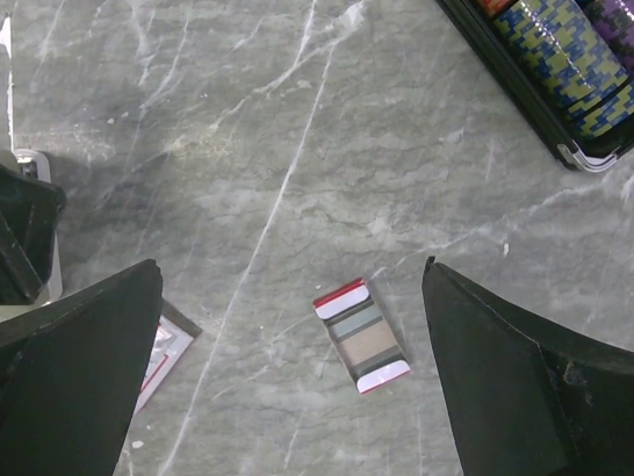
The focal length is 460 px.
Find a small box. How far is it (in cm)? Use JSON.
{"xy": [370, 353], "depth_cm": 30.8}
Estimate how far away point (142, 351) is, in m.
0.13
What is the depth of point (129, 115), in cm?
30.6
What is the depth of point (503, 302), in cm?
10.5
